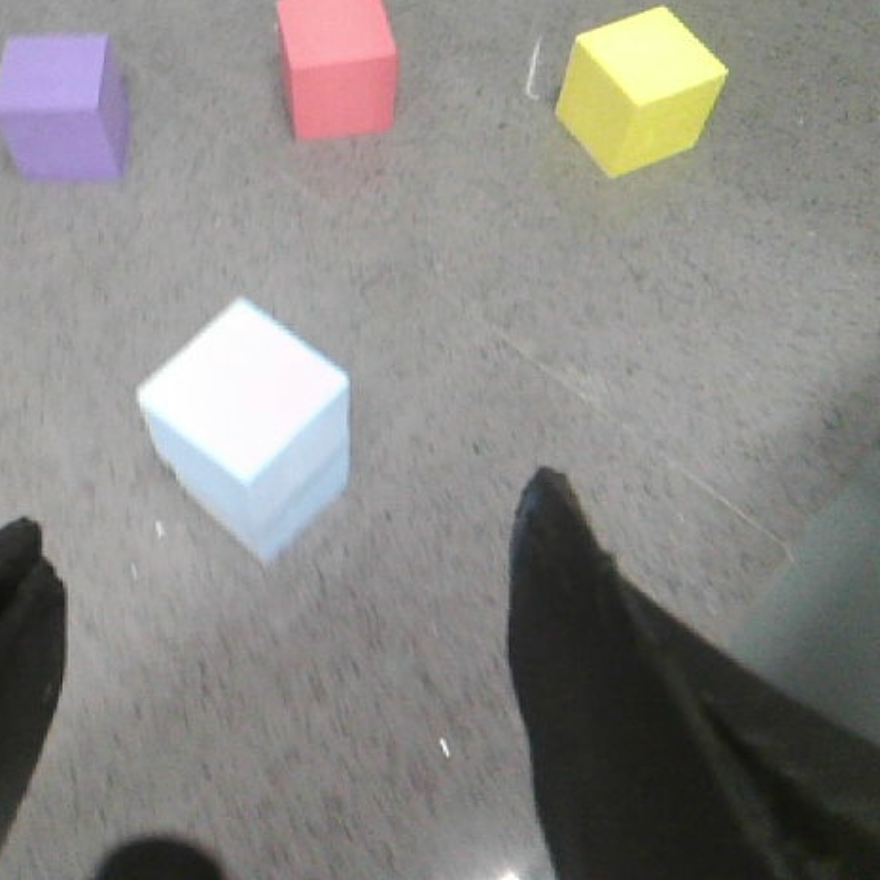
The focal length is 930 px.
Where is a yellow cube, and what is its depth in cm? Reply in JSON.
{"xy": [642, 80], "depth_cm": 50.9}
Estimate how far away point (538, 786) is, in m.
0.104
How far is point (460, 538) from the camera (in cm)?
44.8
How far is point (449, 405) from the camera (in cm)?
48.3
